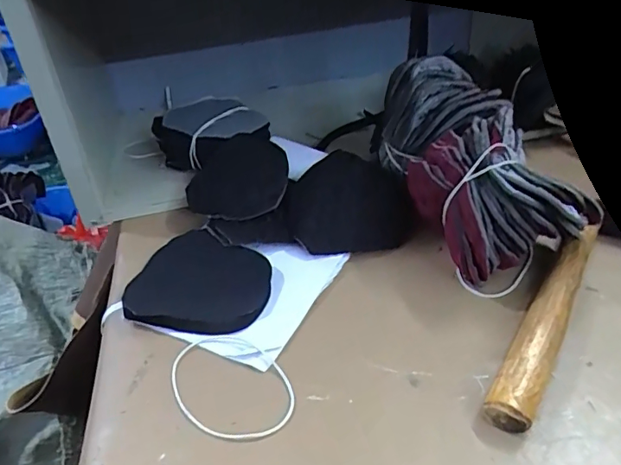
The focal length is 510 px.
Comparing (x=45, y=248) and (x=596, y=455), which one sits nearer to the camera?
(x=596, y=455)

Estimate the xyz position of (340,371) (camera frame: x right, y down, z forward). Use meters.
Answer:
(0.019, 0.089, 0.324)

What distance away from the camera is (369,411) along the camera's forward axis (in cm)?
29.9

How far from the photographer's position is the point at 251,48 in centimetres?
61.7

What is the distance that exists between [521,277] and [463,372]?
10.3cm

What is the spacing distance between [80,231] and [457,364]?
3.617 feet

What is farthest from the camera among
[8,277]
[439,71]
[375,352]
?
[8,277]

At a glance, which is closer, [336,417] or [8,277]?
[336,417]

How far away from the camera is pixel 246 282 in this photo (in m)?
0.38

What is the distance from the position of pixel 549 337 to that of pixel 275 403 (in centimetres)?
17.2

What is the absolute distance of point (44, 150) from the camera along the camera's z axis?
72.21 inches

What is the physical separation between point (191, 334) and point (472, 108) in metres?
0.27

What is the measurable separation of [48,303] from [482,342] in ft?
2.32

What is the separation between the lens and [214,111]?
20.16 inches

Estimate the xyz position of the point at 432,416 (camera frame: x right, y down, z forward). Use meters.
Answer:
(0.071, 0.107, 0.294)

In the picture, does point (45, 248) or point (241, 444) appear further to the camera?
point (45, 248)

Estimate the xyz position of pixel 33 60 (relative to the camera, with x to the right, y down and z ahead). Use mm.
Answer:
(-159, -99, 290)

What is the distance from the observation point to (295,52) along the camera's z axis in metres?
0.65

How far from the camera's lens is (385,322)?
0.35 m

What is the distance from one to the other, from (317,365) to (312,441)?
5.4cm

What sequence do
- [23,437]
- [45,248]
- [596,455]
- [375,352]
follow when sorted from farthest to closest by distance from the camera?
[45,248], [23,437], [375,352], [596,455]

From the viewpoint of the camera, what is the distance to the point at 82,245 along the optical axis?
2.945ft

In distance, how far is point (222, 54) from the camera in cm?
60.3
